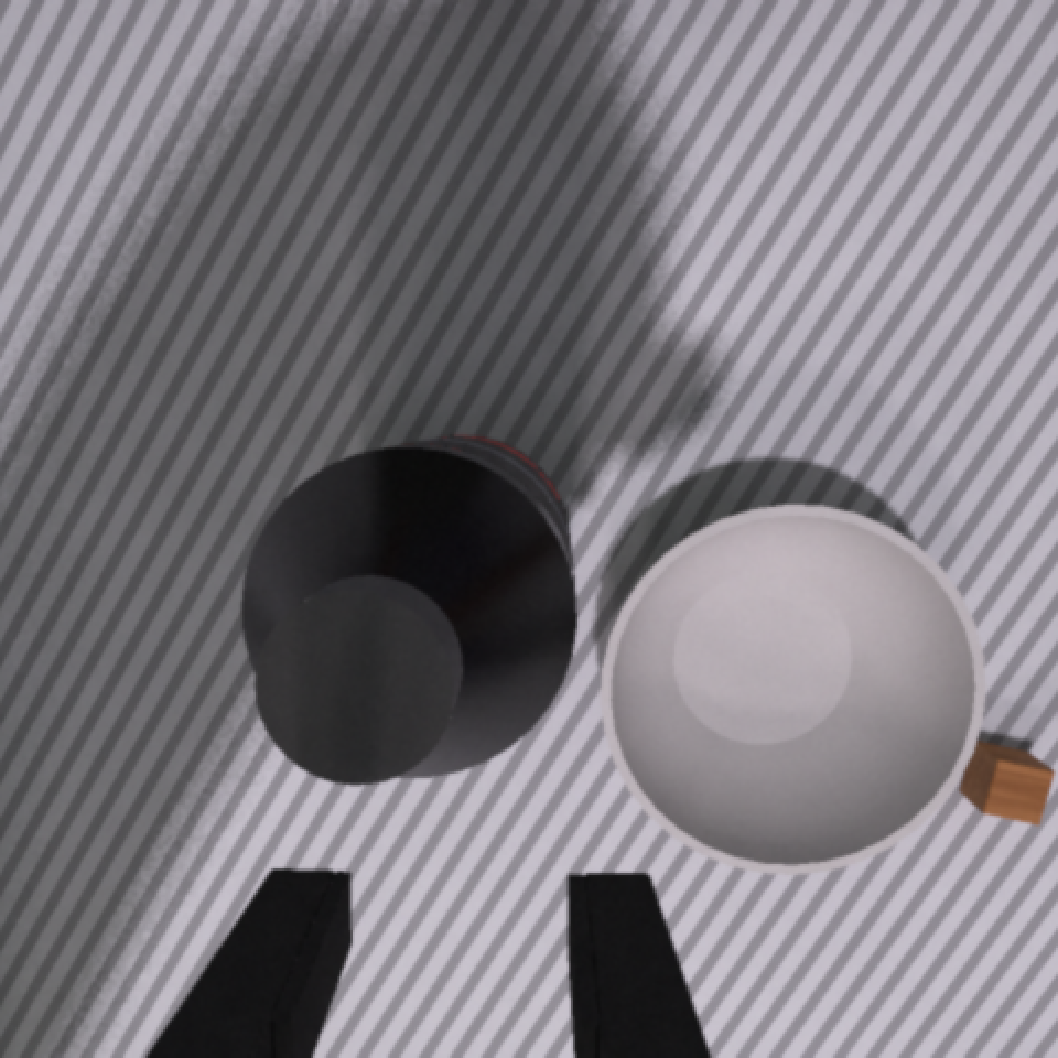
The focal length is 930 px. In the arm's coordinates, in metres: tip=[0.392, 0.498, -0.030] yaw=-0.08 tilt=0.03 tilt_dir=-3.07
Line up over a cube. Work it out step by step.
Cube: pixel (1006, 783)
Where the gripper would land: (490, 752)
Error right in the picture: about 0.153 m
Error up in the picture: about -0.046 m
Picture right, in the arm's axes = (cos(yaw), sin(yaw)) = (cos(-0.08), sin(-0.08)) = (0.997, -0.080)
Picture up, in the arm's axes = (-sin(yaw), cos(yaw)) = (0.080, 0.997)
Move = error right * picture right + error up * picture up = 0.153 * (0.997, -0.080) + (-0.046) * (0.080, 0.997) = (0.149, -0.058) m
New position = tip + move = (0.392, 0.498) + (0.149, -0.058) = (0.541, 0.440) m
Length of the move = sqrt(0.149^2 + (-0.058)^2) = 0.160 m
Lined up before moving (within 0.02 m)? 0.160 >= 0.02, so no
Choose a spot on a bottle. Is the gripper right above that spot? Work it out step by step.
Bottle: pixel (384, 640)
Where the gripper would land: (490, 752)
Error right in the picture: about -0.012 m
Error up in the picture: about 0.035 m
Picture right, in the arm's axes = (cos(yaw), sin(yaw)) = (cos(-0.08), sin(-0.08)) = (0.997, -0.080)
Picture up, in the arm's axes = (-sin(yaw), cos(yaw)) = (0.080, 0.997)
Move = error right * picture right + error up * picture up = -0.012 * (0.997, -0.080) + 0.035 * (0.080, 0.997) = (-0.009, 0.036) m
New position = tip + move = (0.392, 0.498) + (-0.009, 0.036) = (0.383, 0.534) m
Length of the move = sqrt((-0.009)^2 + 0.036^2) = 0.037 m
Lined up (within 0.02 m)? 0.037 >= 0.02, so no
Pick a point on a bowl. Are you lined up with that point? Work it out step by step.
Bowl: pixel (792, 688)
Where the gripper would land: (490, 752)
Error right in the picture: about 0.090 m
Error up in the picture: about -0.020 m, after correcting for the viewing angle (in raw pixels, the point is above the landing spot)
Picture right, in the arm's axes = (cos(yaw), sin(yaw)) = (cos(-0.08), sin(-0.08)) = (0.997, -0.080)
Picture up, in the arm's axes = (-sin(yaw), cos(yaw)) = (0.080, 0.997)
Move = error right * picture right + error up * picture up = 0.090 * (0.997, -0.080) + (-0.020) * (0.080, 0.997) = (0.088, -0.027) m
New position = tip + move = (0.392, 0.498) + (0.088, -0.027) = (0.480, 0.471) m
Length of the move = sqrt(0.088^2 + (-0.027)^2) = 0.092 m
Lined up (within 0.02 m)? 0.092 >= 0.02, so no
